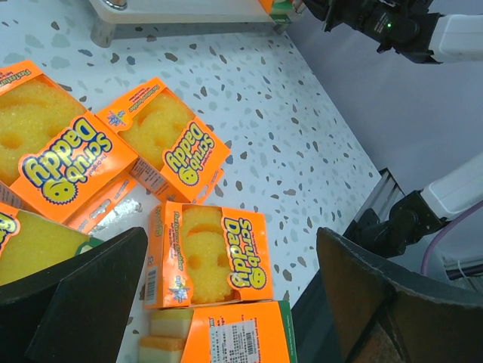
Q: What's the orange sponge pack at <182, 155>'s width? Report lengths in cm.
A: 10.7
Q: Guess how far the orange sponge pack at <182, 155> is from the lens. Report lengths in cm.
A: 33.8
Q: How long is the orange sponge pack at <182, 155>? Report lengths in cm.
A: 15.5
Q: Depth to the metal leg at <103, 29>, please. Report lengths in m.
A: 0.358
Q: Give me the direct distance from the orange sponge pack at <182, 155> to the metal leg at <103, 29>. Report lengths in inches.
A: 7.4
